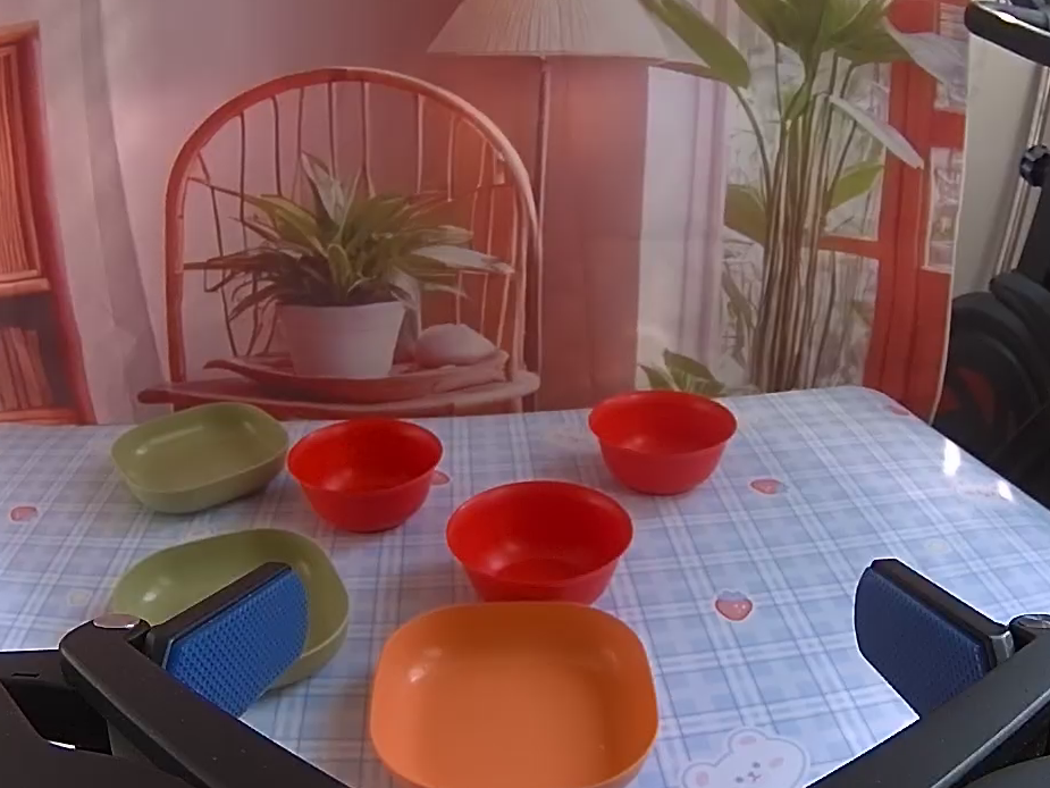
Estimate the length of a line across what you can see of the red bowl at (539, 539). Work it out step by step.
Real size ≈ 11.6 cm
Opposite edges: (446, 539), (630, 544)
Size in the image = √((630 - 446)² + (544 - 539)²) = 184 px
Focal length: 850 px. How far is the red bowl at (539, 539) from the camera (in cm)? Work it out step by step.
Depth = focal length × real size / size in the image = 850 × 11.6 / 184 = 53.6 cm
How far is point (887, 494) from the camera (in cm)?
64.7
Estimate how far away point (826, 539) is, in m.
0.591
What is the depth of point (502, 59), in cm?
80.8
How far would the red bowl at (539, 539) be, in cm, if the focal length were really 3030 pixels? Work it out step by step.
Depth = focal length × real size / size in the image = 3030 × 11.6 / 184 = 191.0 cm
